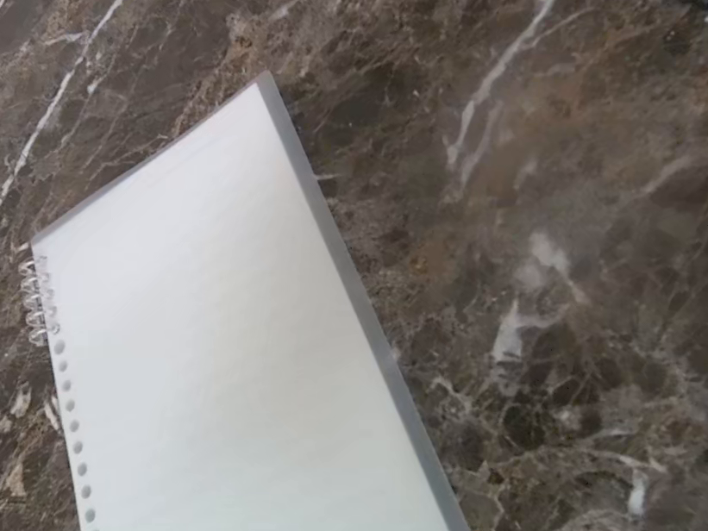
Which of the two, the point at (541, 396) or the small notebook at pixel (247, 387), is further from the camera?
the small notebook at pixel (247, 387)

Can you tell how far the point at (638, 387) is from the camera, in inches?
7.4 inches

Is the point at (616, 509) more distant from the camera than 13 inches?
no

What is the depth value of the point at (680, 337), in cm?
18.9 centimetres

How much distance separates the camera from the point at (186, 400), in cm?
23.9 centimetres

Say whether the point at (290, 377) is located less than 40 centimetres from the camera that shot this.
yes

